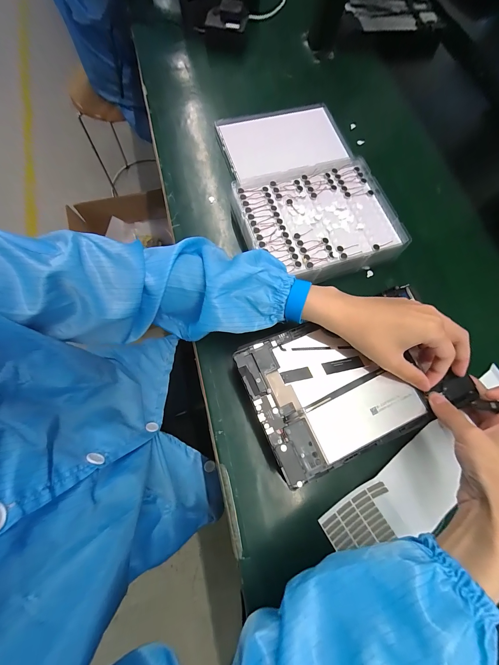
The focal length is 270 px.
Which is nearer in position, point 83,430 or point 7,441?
point 7,441

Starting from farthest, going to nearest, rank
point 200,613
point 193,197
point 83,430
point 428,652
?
point 200,613 > point 193,197 > point 83,430 > point 428,652

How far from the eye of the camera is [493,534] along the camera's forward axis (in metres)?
0.20

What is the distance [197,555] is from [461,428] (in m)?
0.96

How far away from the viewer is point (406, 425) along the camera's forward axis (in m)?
0.29

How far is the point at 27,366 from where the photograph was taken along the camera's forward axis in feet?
0.86

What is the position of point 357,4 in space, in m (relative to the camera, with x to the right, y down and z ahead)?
(0.224, -0.680, 0.549)

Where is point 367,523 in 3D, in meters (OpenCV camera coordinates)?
(0.134, 0.217, 0.302)

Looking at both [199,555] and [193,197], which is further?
[199,555]

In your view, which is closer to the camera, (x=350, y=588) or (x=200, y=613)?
(x=350, y=588)

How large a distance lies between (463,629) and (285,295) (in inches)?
11.11

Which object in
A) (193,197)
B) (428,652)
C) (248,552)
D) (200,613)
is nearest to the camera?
(428,652)

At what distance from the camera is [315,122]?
502 millimetres

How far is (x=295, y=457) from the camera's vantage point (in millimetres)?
268

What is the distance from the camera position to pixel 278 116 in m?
0.48

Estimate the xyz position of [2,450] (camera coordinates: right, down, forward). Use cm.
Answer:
(-18.9, 9.0, 20.4)

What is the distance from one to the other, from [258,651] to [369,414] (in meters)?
0.22

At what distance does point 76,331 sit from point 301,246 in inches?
11.60

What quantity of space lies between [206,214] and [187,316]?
17.9 cm

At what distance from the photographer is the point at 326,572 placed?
22.5cm

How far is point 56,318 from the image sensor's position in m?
0.27

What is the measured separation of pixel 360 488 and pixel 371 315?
20.3cm

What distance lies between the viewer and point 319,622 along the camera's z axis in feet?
0.69
